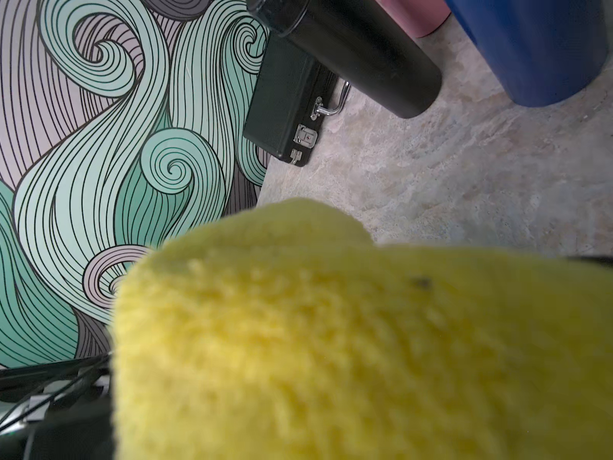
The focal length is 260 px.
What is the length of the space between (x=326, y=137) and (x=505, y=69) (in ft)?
0.893

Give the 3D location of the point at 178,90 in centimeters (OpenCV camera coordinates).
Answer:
(-26.3, -26.6, 51.0)

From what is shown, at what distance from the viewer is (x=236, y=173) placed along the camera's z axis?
0.644 m

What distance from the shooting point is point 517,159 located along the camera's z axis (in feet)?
0.826

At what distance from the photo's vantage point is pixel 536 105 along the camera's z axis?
0.792 feet

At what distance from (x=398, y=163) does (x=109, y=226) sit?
580 mm

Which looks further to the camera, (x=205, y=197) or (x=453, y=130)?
(x=205, y=197)

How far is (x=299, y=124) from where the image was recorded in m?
0.446

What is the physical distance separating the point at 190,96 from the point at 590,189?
60.7 cm

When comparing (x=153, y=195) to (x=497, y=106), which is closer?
(x=497, y=106)

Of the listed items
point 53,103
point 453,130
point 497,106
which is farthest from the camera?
point 53,103

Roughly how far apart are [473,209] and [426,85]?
0.463 ft

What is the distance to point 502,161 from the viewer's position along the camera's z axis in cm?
26.0

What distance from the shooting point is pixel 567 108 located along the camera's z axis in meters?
0.229

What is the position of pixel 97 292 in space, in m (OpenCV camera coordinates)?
(-0.482, 0.133, 0.568)

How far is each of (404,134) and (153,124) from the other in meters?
0.478

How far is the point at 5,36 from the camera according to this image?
36.0 centimetres

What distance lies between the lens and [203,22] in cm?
49.2

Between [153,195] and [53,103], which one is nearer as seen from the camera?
[53,103]

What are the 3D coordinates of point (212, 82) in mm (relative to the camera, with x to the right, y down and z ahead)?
(-203, -294, 539)

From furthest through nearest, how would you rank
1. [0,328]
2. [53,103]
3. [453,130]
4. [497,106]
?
[0,328]
[53,103]
[453,130]
[497,106]

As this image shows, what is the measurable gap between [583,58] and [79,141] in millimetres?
676

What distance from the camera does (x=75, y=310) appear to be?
0.558 metres
